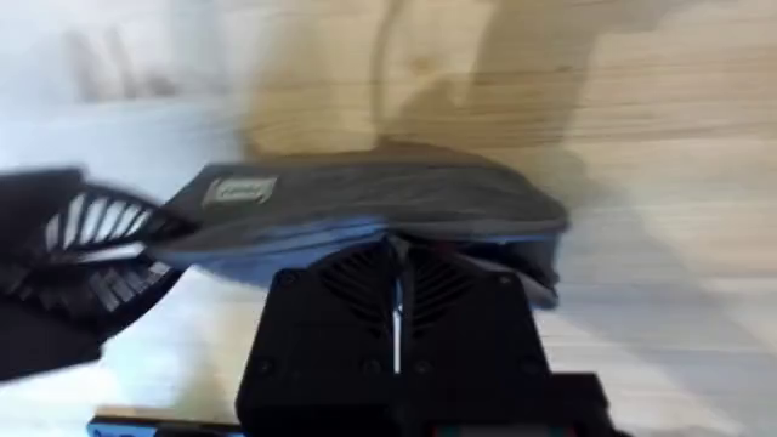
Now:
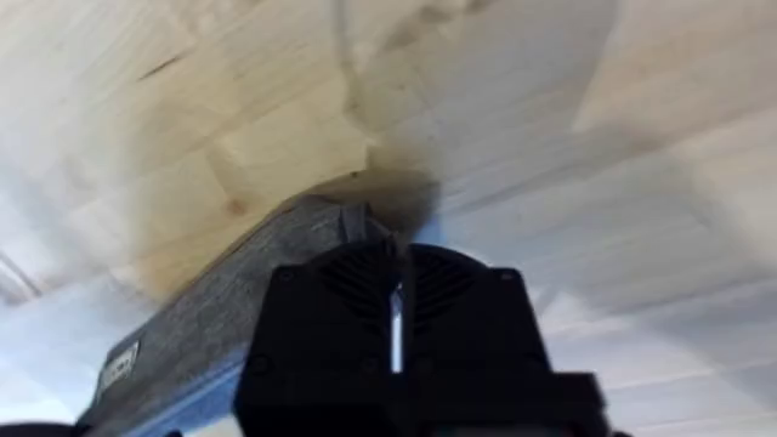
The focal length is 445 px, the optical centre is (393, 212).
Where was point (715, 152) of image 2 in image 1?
out of view
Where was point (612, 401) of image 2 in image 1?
[674, 362]
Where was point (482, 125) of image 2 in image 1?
[701, 61]
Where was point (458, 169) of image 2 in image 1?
[657, 95]
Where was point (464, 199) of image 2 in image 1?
[647, 127]
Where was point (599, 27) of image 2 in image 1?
out of view
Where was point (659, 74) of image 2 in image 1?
out of view
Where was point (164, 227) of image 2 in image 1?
[329, 62]
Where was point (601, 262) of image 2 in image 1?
[734, 224]
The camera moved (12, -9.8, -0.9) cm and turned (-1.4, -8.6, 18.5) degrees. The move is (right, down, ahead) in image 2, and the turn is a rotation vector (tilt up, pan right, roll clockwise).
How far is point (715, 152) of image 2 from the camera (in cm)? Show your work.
In image 1: out of view, so can't triangulate
Estimated depth ≈ 20.7 cm
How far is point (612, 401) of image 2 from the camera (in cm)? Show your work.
In image 1: (674, 362)
Lens distortion: small
Without the rotation = (674, 362) rotated by (1.4, 8.6, -18.5) degrees = (812, 248)
Shift in x = 812 - 612 = 200 px
Pixels from centre = 812 - 393 = 419 px
Depth = (focal length * move right - pixels from centre * move ahead) / shift = (445 * 12 - 419 * (-0.9)) / 200 = (5340 - (-377.1)) / 200 = 5717.1 / 200 = 28.6 cm
